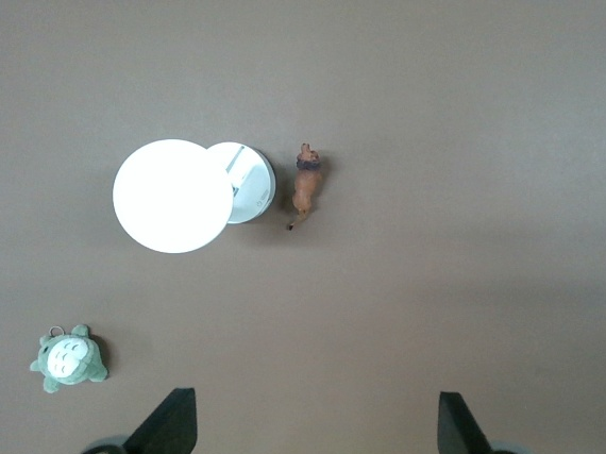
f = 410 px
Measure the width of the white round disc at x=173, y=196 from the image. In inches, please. I'd say 4.6 in.
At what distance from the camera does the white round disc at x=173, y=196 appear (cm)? Close to 41.7 cm.
